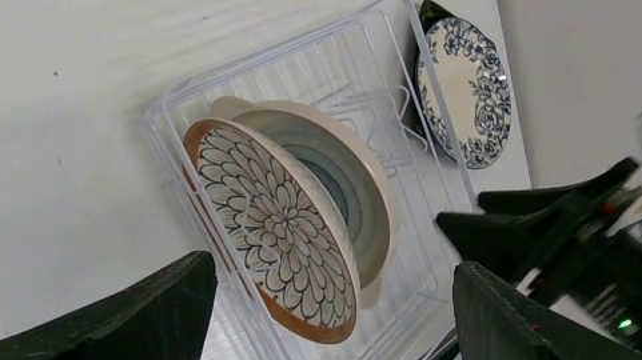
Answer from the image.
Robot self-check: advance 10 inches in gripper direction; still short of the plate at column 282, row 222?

no

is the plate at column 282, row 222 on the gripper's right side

no

